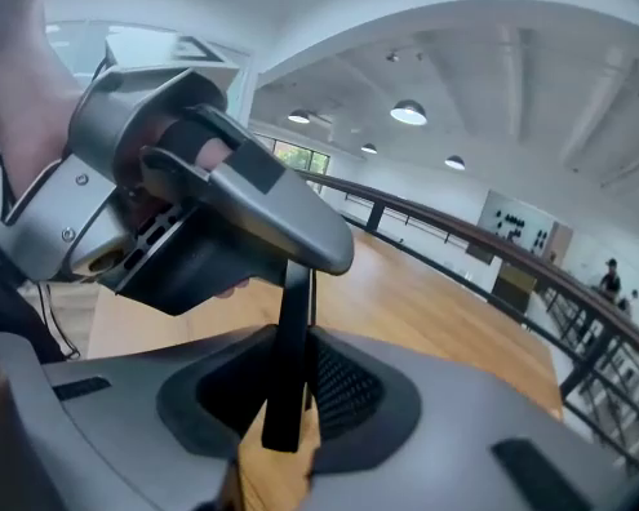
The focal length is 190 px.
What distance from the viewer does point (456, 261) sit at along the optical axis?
15.290 feet

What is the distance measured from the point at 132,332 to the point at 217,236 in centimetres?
23.9

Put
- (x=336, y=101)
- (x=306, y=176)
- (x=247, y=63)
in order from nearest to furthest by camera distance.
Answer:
(x=306, y=176) → (x=247, y=63) → (x=336, y=101)

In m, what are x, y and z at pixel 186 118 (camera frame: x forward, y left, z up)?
(0.077, 0.072, 0.076)

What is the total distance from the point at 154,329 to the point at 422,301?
23.77 inches

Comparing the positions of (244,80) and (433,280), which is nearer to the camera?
(433,280)

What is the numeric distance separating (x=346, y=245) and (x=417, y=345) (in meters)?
0.360

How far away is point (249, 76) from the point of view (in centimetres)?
171.8

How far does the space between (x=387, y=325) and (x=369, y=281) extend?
16.4 centimetres

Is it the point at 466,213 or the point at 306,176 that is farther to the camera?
the point at 466,213

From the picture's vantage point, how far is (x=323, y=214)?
0.104m

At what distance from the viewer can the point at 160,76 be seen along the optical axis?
54 millimetres

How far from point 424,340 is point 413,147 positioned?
6116 mm

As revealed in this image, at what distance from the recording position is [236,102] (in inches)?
73.54

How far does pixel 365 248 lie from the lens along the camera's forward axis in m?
0.779

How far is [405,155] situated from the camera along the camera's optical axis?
510.9cm

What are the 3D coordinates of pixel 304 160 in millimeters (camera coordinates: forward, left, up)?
(5334, 412, 2802)

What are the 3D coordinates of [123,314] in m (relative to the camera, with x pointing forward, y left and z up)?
(0.201, 0.284, -0.098)

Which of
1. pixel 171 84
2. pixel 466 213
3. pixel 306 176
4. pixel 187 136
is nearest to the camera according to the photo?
pixel 171 84

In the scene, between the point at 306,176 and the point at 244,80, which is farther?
the point at 244,80

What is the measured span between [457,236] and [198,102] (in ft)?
3.274

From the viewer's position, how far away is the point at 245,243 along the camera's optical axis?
11.2cm

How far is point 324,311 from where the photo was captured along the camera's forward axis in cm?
37.9
